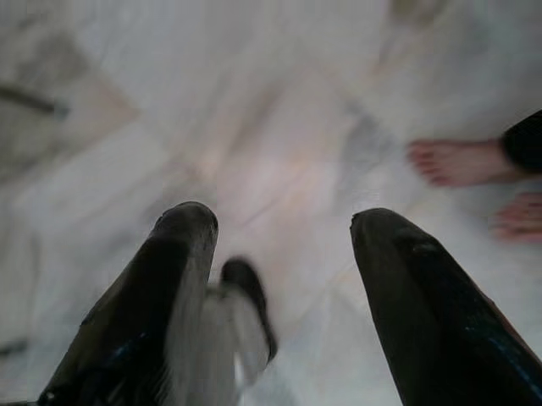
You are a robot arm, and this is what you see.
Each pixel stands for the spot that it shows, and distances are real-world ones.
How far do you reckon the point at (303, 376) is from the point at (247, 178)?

0.369 m

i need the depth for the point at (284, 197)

0.627 m

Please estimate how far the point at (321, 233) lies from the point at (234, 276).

0.173 m

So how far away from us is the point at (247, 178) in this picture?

0.633 m

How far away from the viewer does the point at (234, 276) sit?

0.596 m

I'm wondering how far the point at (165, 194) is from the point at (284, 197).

0.225 m

